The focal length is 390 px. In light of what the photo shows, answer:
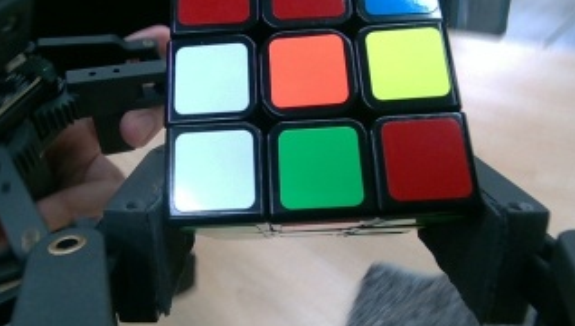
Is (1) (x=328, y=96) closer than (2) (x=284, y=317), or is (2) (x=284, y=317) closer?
(1) (x=328, y=96)

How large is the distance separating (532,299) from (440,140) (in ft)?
0.104

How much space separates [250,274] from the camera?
280mm

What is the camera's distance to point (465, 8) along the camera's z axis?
5.581ft

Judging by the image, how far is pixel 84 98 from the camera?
0.529 ft

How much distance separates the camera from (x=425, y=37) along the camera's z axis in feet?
0.261

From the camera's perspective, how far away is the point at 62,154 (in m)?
0.182

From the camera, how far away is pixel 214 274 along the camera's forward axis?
285mm

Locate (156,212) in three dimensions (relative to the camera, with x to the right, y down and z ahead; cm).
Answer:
(-2.4, 0.9, 7.2)

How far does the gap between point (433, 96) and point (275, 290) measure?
0.710 ft

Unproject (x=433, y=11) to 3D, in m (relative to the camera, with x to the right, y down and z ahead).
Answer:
(0.030, -0.031, 0.081)

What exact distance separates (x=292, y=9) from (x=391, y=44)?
2.2cm

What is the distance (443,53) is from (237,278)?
0.770ft

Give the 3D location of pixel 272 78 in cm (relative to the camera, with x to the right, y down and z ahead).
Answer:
(-0.3, -1.7, 7.8)

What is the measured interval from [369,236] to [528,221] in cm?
22.6

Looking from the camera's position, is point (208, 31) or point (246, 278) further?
point (246, 278)

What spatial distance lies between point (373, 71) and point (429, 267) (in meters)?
0.218

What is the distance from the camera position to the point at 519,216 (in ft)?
0.225

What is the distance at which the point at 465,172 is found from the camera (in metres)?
0.073

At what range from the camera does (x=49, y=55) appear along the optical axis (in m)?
0.167

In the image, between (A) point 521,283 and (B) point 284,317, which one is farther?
(B) point 284,317
